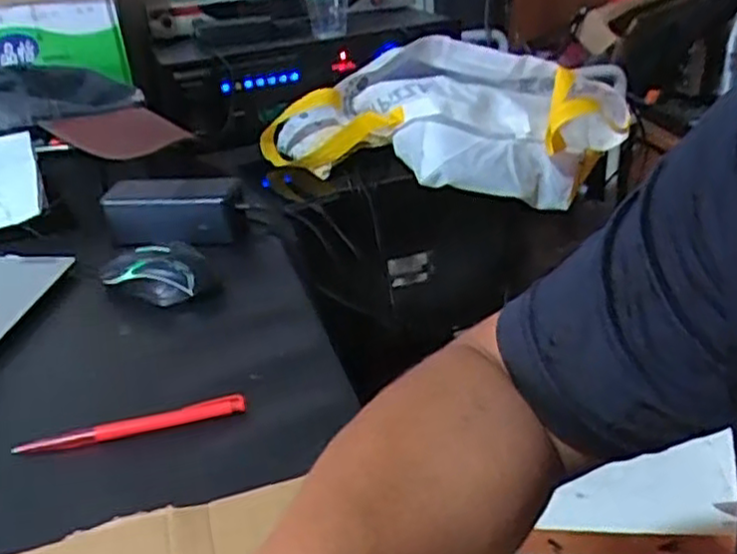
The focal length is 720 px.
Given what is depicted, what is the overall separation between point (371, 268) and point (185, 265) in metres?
0.306

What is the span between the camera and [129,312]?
22.85 inches

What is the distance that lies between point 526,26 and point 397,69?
59.1cm

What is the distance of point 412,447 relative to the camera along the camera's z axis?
323 millimetres

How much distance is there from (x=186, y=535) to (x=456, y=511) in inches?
6.09

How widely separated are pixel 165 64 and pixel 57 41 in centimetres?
16.1

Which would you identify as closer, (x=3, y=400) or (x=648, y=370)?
(x=648, y=370)

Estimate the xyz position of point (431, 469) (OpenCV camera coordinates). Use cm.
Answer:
(2.7, 8.4, 31.3)

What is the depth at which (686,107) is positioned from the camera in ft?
3.706

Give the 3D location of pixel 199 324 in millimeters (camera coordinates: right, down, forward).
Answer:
(-133, 37, 567)

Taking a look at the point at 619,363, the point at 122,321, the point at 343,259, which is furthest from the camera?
the point at 343,259

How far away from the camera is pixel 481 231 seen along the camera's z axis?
1003 millimetres

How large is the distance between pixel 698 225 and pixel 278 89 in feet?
2.599

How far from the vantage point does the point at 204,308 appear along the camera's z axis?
58.3 centimetres

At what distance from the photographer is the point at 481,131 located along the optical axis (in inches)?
33.14

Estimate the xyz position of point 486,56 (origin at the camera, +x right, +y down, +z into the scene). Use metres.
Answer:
(0.143, -0.267, 0.876)

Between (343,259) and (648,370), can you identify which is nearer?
(648,370)

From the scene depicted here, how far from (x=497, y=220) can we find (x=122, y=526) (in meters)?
0.735

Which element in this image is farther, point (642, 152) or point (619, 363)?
point (642, 152)

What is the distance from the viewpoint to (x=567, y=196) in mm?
885

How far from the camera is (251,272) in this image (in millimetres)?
635

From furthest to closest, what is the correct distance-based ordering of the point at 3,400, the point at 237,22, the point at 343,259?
the point at 237,22, the point at 343,259, the point at 3,400

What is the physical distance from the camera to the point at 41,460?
446 mm
